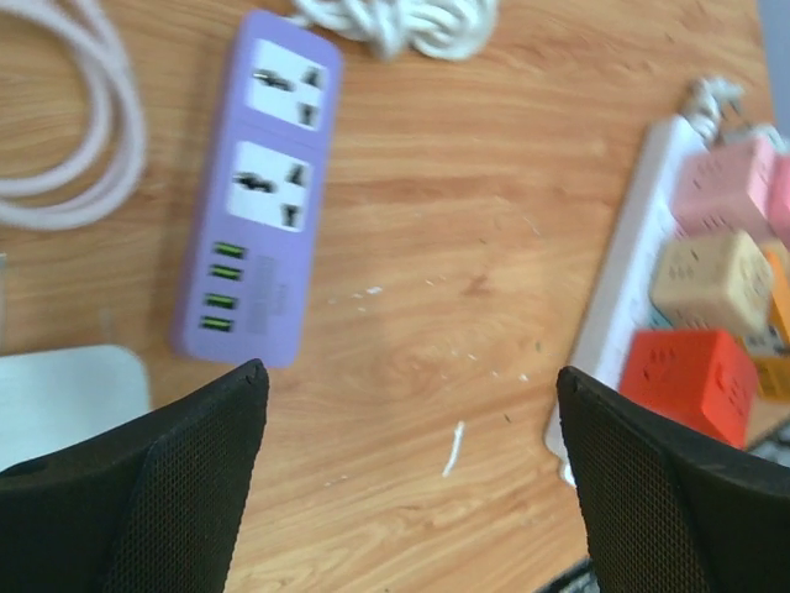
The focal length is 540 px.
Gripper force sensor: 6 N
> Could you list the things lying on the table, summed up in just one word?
Electricals
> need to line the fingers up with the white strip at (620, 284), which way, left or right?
Right.
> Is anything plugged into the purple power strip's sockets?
No, its sockets are empty.
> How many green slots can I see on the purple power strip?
Four green slots
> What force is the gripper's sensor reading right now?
The gripper force sensor reads 6 N.
